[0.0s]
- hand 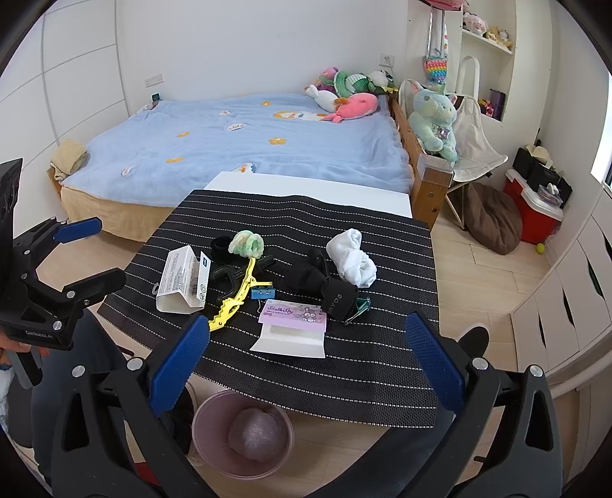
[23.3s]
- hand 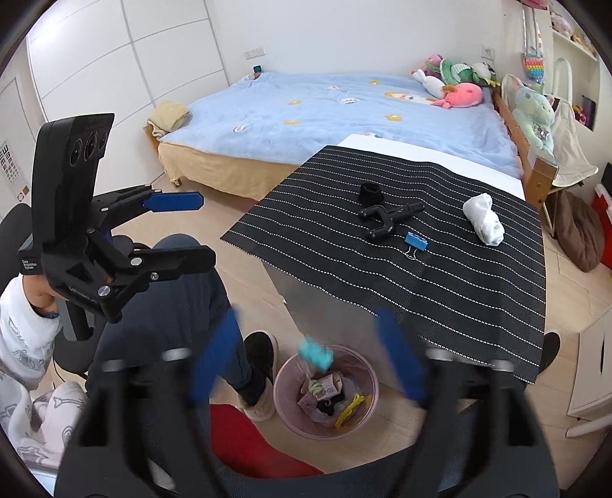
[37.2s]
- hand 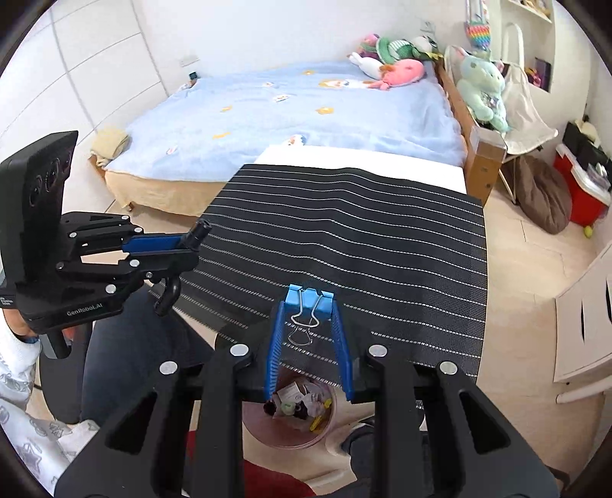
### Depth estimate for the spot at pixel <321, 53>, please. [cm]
113.0 cm.

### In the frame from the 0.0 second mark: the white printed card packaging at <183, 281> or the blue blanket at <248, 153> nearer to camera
The white printed card packaging.

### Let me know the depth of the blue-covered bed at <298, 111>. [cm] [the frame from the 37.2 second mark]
75.1 cm.

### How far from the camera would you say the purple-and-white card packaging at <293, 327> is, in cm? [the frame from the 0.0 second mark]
21.1 cm.

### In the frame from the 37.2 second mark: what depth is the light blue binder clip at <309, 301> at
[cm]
12.5 cm.

